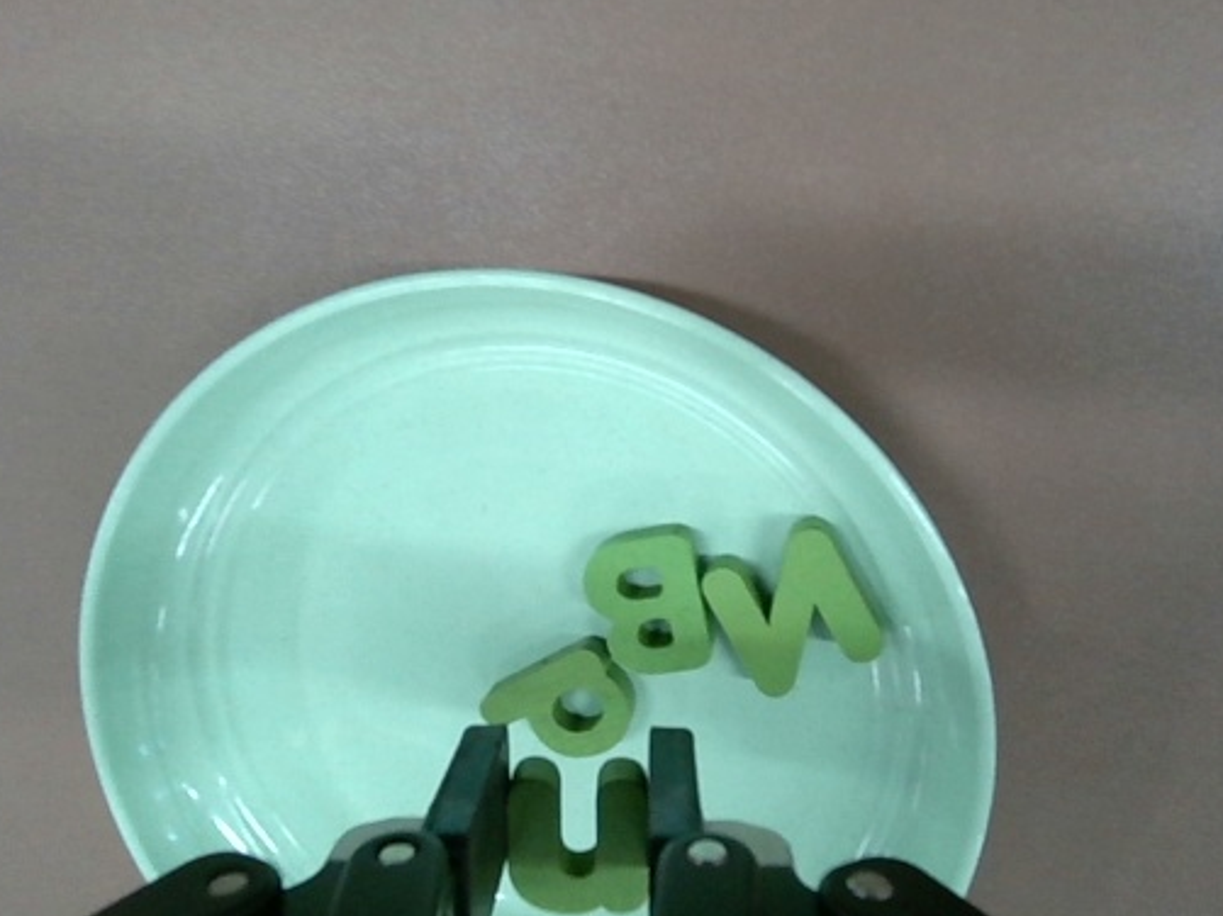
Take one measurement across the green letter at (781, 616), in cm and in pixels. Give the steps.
Physical size ≈ 3.0 cm
Edge pixels: (731, 644), (854, 576)
Apparent size = √((854 - 731)² + (644 - 576)²) = 141 px
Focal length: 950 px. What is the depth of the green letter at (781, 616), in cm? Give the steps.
Depth = focal length × physical size / apparent size = 950 × 3.0 / 141 = 20.2 cm
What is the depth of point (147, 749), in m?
0.221
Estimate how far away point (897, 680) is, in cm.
19.5
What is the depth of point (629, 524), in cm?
20.6
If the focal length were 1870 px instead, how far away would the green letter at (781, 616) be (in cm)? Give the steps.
Depth = focal length × physical size / apparent size = 1870 × 3.0 / 141 = 39.8 cm
